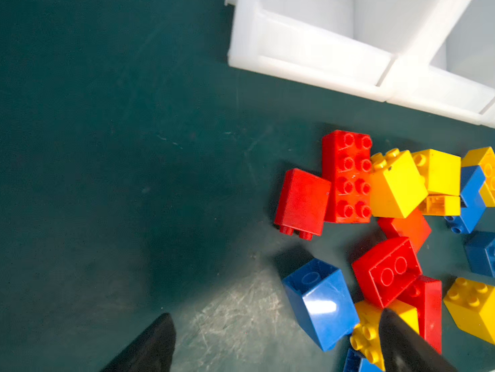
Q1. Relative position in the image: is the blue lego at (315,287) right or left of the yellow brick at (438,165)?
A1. Left.

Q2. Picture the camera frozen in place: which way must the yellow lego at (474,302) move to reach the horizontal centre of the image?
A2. Left.

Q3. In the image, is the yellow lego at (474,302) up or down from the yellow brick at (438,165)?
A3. Down.

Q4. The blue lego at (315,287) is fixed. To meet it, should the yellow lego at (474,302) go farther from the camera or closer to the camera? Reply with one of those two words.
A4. Closer.

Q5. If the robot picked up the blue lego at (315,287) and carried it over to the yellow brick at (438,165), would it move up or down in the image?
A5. Up.

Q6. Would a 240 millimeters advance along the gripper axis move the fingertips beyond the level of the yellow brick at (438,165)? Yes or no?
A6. Yes.

